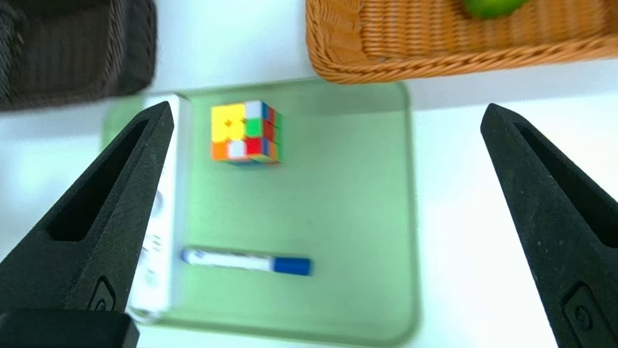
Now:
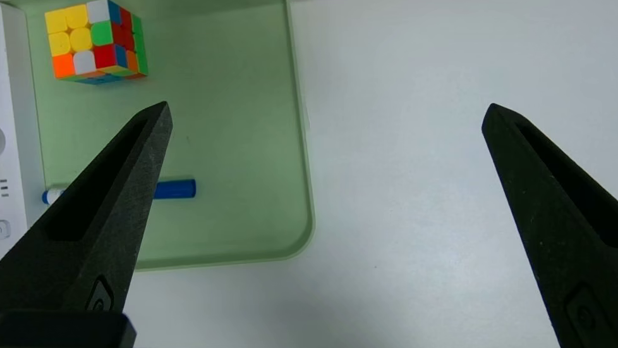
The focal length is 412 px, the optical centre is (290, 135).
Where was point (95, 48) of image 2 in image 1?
[246, 139]
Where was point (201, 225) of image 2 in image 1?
[312, 303]
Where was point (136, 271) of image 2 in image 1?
[250, 336]
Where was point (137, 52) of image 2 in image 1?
[276, 143]
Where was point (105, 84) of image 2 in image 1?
[247, 166]
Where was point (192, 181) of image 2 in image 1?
[309, 260]
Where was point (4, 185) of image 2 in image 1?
[156, 240]
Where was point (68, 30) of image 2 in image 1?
[228, 123]
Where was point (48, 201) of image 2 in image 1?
[187, 260]
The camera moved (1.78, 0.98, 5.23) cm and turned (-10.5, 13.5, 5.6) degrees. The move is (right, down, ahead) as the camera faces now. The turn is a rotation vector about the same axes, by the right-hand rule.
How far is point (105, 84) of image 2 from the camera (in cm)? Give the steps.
In image 1: (247, 166)
Lens distortion: small
Without the rotation = (247, 166) rotated by (10.5, -13.5, -5.6) degrees = (144, 99)
Disparity in x = 144 - 105 = 39 px
Pixels from centre = 144 - 290 = -146 px
Depth = (focal length × move right - pixels from centre × move ahead) / disparity = (412 × 1.78 - (-146) × 5.23) / 39 = (733.36 - (-763.58)) / 39 = 1496.94 / 39 = 38.4 cm
